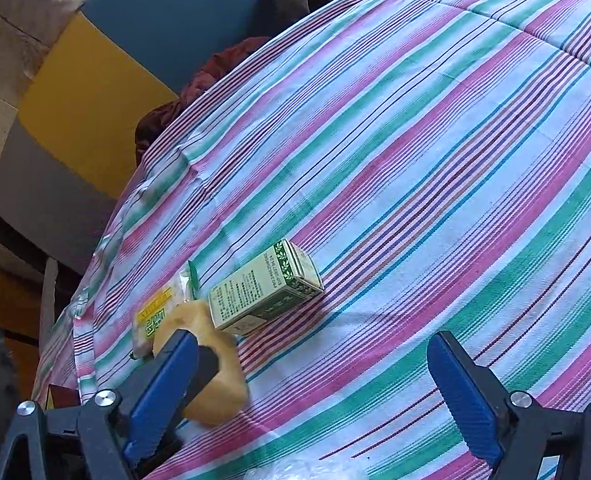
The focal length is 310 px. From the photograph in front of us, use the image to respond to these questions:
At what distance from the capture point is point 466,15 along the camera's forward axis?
0.213m

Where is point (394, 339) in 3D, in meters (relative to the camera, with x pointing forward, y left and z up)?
(0.159, -0.053, -0.054)

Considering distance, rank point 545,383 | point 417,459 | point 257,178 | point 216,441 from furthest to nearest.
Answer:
point 257,178, point 216,441, point 417,459, point 545,383

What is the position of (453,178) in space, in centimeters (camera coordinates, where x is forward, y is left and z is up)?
(17.2, -9.6, 3.8)

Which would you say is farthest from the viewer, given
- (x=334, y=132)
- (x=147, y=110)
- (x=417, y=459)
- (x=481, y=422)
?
(x=147, y=110)

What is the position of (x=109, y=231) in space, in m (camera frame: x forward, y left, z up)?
(0.419, 0.285, 0.015)

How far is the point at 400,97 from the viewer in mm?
221

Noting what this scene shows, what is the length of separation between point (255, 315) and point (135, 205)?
271 mm

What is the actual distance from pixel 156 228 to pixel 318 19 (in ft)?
1.136

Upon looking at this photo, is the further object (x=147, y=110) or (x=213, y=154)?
(x=147, y=110)

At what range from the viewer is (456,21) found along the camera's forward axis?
0.217 metres

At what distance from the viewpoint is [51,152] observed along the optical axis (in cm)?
71.2

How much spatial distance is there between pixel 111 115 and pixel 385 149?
0.825 metres

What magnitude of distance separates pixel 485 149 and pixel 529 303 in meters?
0.100

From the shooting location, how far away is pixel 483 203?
0.157m

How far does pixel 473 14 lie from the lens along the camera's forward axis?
0.685ft

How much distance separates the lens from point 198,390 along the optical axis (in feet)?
0.486

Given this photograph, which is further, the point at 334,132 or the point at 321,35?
the point at 321,35

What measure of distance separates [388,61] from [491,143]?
13.5 cm

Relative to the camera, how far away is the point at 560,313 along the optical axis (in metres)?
0.109

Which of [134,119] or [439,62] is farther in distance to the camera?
[134,119]

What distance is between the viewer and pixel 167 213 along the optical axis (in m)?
0.347

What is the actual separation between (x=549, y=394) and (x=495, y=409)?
0.082 m
